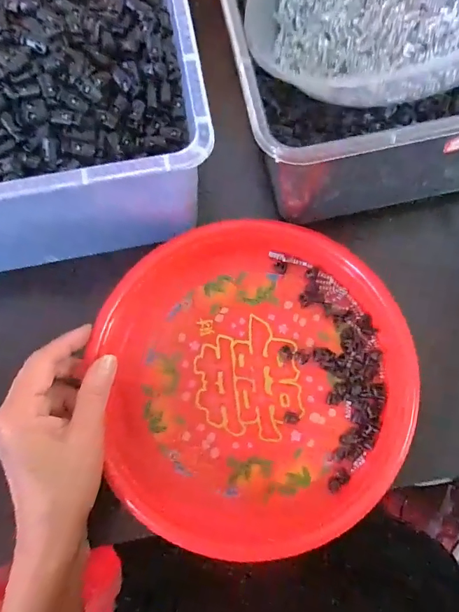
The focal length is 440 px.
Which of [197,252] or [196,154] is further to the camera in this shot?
[197,252]

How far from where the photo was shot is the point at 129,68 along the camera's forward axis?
32.4cm

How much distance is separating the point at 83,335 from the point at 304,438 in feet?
0.602

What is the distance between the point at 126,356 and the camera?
35.5 centimetres

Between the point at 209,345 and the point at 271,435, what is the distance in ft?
0.277

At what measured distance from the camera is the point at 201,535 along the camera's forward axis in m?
0.310

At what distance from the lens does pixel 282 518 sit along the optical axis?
31.4 cm

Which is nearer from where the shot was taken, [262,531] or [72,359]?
[262,531]

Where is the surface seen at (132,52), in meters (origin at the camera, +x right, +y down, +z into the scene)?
(-0.069, -0.183, 0.323)

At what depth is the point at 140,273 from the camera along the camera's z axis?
36.3 centimetres

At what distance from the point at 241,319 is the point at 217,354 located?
34mm

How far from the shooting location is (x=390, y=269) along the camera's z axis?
738 millimetres

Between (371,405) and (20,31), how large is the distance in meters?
0.374

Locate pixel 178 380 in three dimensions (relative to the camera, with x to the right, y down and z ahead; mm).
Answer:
(-39, 59, 353)

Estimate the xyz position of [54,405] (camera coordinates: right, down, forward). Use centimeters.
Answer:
(-12.5, 7.2, 33.0)

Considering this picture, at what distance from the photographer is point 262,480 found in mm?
327

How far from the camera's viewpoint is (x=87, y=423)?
304 millimetres

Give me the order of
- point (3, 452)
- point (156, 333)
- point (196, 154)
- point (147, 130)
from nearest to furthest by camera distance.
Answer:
point (196, 154) < point (3, 452) < point (147, 130) < point (156, 333)

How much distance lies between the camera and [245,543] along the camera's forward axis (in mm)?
308

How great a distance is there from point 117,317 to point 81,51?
0.644 feet

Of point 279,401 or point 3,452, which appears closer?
point 3,452

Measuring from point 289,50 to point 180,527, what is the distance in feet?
1.253

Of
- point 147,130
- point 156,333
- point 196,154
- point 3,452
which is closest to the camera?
point 196,154
